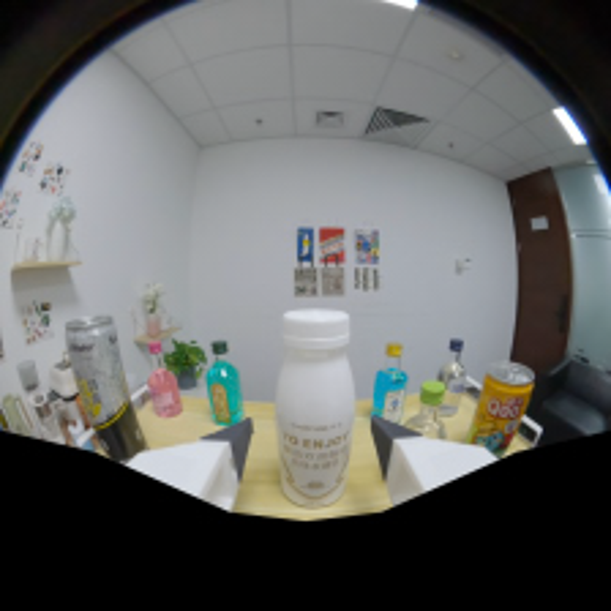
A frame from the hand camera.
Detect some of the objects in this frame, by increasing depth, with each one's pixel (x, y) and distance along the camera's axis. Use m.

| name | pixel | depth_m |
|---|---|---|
| white plastic bottle | [315, 394] | 0.123 |
| clear bottle green cap | [432, 394] | 0.136 |
| blue bottle with yellow cap | [391, 383] | 0.236 |
| green glass bottle | [225, 399] | 0.240 |
| pink bottle | [165, 394] | 0.242 |
| white vase | [154, 323] | 1.223 |
| green potted plant | [186, 361] | 1.272 |

